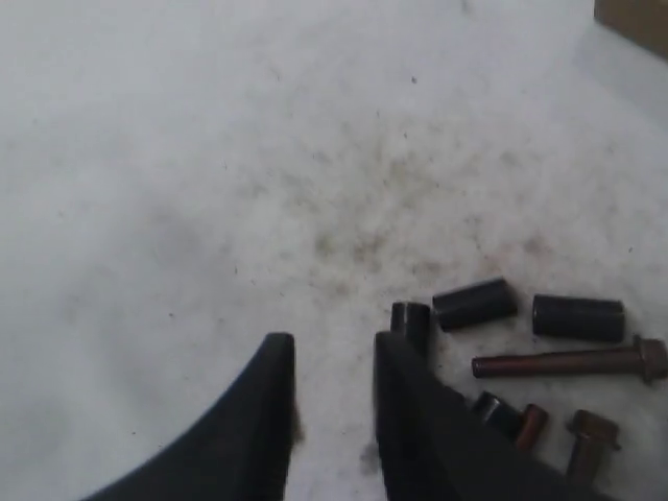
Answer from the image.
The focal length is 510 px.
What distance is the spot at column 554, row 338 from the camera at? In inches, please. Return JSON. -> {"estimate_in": 9}
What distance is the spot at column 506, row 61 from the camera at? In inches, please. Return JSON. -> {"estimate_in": 11}
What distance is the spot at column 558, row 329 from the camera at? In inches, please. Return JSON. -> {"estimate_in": 8}
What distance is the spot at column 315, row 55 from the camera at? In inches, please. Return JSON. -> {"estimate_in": 12}
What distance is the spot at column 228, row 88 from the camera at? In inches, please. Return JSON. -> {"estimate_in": 13}
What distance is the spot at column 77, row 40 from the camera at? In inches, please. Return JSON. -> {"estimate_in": 16}
